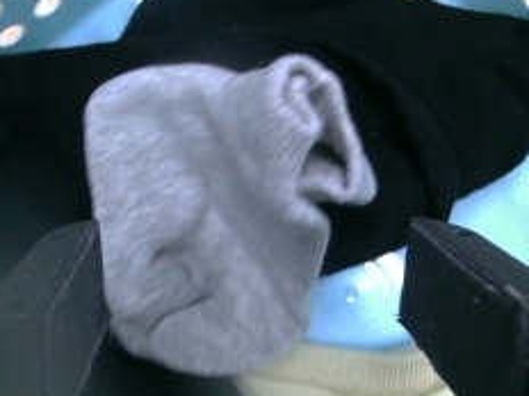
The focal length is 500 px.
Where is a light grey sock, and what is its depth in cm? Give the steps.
Location: (222, 149)
Opposite edges: (216, 67), (258, 364)
Size in the image = sqrt((258 - 216)**2 + (364 - 67)**2) = 300 px
Actual size ~ 9.3 cm
Depth = focal length * actual size / size in the image = 500 * 9.3 / 300 = 15.5 cm
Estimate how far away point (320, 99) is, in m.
0.14
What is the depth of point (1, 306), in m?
0.07
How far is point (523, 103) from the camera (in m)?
0.15
